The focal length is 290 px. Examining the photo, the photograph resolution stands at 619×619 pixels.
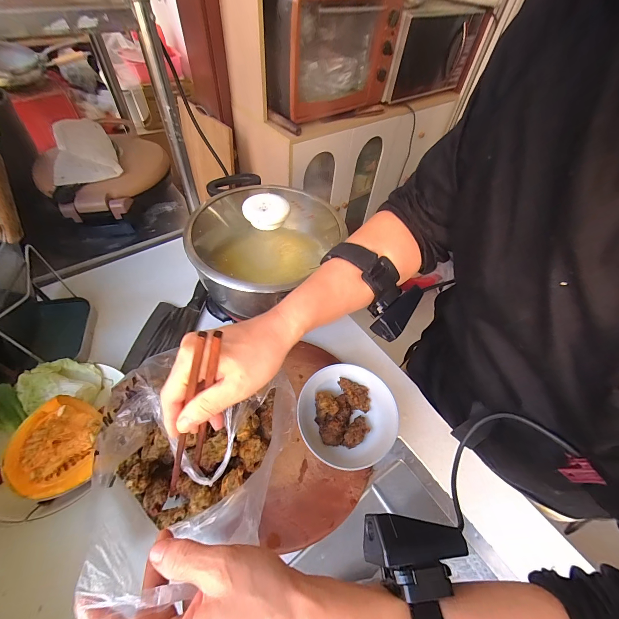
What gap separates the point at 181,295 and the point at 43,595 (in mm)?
445

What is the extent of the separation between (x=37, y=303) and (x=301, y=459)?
1.721ft

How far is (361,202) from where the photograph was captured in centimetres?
143.9

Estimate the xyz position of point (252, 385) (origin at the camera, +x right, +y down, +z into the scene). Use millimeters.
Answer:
(-46, 61, 234)

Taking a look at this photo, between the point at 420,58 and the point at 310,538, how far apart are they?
154.3 centimetres

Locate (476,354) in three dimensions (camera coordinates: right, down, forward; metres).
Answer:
(0.179, 0.048, 0.310)

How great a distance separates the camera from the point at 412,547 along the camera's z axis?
198 millimetres

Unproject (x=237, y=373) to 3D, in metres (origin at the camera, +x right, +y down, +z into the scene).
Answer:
(-0.057, 0.051, 0.229)

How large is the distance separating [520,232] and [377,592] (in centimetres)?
27.2

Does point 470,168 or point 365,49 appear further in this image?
point 365,49

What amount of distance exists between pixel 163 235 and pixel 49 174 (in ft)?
0.919

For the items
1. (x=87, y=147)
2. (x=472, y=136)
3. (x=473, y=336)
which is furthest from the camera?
(x=87, y=147)

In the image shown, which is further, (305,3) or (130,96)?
(130,96)

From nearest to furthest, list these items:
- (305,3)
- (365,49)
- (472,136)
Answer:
(472,136) < (305,3) < (365,49)

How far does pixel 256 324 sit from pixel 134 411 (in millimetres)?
198

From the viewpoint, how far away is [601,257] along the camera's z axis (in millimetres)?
170

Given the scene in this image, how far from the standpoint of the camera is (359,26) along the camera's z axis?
936 millimetres

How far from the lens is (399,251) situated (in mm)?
306

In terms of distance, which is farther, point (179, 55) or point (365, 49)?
point (179, 55)

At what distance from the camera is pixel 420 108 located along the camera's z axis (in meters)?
1.225

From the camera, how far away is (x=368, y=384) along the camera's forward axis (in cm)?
42.6

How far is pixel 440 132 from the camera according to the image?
145.2cm

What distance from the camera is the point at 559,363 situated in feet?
0.696
